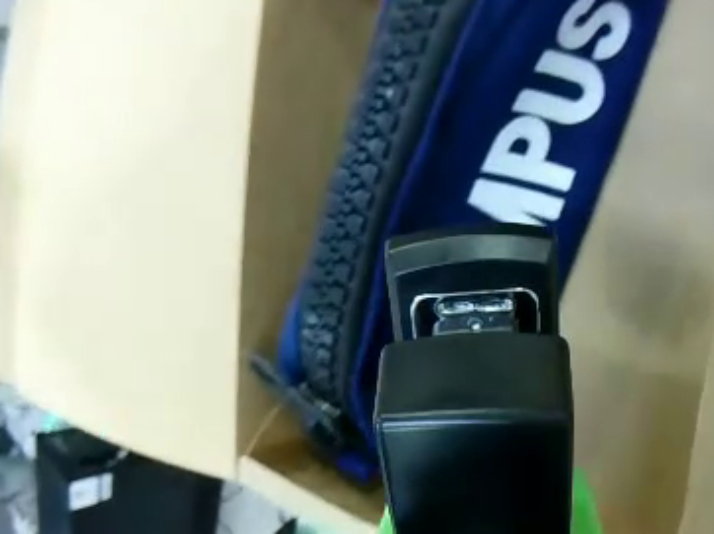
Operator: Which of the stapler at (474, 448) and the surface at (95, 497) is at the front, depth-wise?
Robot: stapler at (474, 448)
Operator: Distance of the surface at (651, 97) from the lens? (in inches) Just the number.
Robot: 9.7
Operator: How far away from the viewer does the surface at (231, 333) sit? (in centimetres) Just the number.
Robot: 28.4
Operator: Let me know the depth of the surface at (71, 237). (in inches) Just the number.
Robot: 13.3
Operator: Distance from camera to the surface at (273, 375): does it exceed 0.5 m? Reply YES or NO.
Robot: NO
